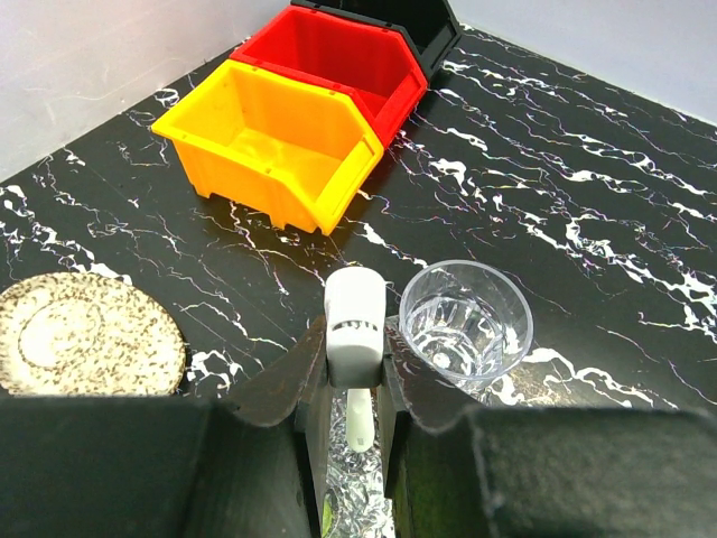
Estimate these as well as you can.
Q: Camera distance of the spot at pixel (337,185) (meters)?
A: The spot at pixel (337,185) sits about 0.397 m away.
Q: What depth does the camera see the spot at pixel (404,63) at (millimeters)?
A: Roughly 485 mm.
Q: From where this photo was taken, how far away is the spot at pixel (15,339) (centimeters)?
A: About 35.4 cm from the camera.
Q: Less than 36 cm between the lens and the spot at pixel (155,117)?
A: No
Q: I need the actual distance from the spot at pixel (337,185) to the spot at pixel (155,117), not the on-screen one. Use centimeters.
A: They're about 27.1 cm apart.
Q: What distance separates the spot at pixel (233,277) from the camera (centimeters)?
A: Somewhere near 39.6 cm.
